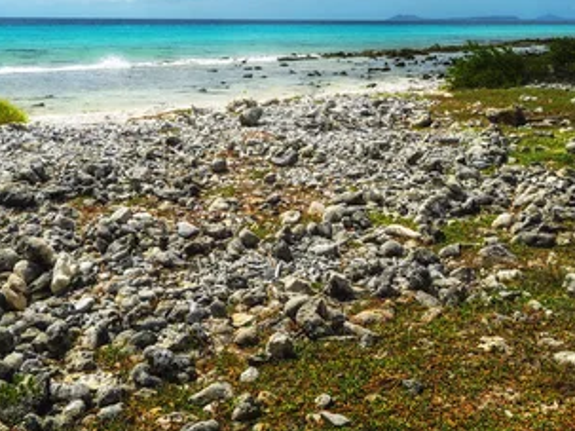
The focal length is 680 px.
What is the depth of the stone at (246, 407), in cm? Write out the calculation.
Edge pixels: (232, 409), (262, 409)
Physical size ≈ 26.4 cm
Size in pixels = 262 − 232 = 30 px
Depth = focal length × physical size ÷ size in pixels = 680 × 26.4 ÷ 30 = 598.4 cm
